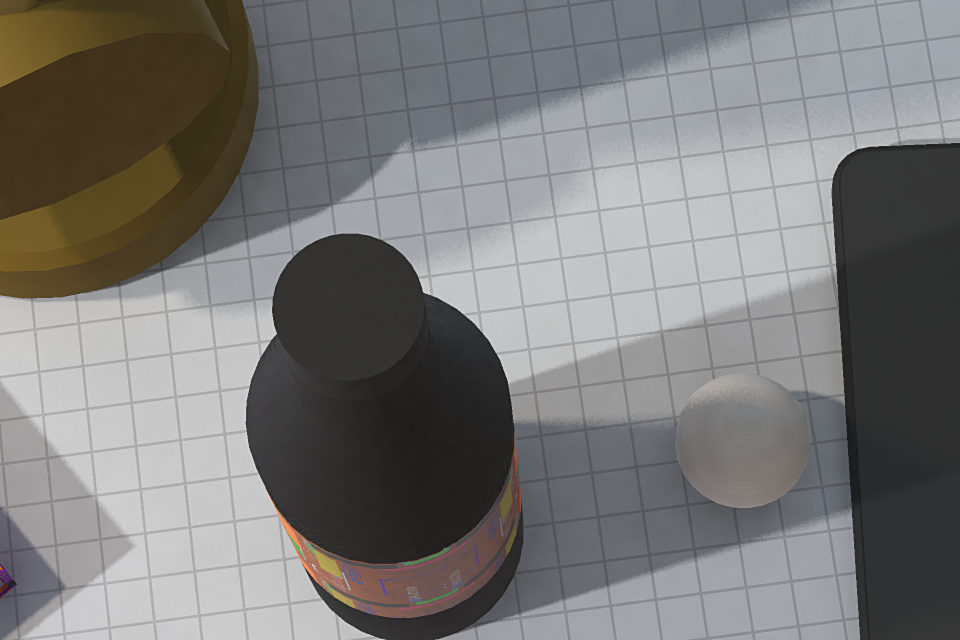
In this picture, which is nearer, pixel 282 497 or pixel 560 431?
pixel 282 497

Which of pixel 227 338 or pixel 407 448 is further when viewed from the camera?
pixel 227 338

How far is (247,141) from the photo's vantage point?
0.864 metres

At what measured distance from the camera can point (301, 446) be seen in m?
0.680

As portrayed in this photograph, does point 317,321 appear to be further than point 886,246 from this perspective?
No

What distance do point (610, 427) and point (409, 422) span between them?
19.3 centimetres

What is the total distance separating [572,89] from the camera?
2.865 feet

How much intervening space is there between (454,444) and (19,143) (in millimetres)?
149

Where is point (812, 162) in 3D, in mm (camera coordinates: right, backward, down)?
(91, -866, -43)

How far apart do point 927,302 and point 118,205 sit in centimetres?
21.7

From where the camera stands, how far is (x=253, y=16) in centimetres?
88.2

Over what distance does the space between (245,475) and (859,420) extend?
165 millimetres

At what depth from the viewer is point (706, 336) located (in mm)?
854

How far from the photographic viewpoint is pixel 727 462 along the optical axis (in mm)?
812

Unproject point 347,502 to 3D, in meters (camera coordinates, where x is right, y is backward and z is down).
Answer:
(-0.029, -0.688, 0.040)

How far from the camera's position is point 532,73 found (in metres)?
0.875

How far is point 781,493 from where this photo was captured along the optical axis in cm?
82.2

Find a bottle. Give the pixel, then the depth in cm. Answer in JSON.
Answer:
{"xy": [386, 443], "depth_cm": 66.8}
